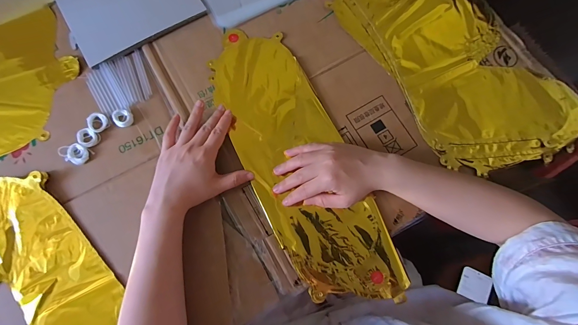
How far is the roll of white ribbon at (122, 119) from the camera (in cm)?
40.2
